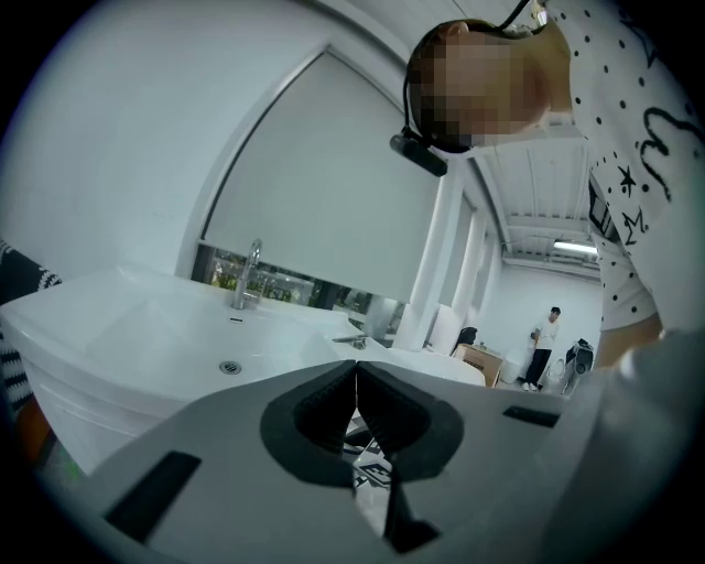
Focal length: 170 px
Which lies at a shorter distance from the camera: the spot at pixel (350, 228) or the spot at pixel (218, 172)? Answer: Closer: the spot at pixel (218, 172)
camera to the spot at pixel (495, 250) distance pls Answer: It's 253.9 centimetres away.
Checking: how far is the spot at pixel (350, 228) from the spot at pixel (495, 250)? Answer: They're about 307.0 centimetres apart.
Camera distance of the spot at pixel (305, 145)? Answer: It's 73.4 centimetres away.
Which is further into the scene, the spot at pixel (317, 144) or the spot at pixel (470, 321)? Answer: It's the spot at pixel (470, 321).
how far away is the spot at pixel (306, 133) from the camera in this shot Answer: 71.7 centimetres or so.
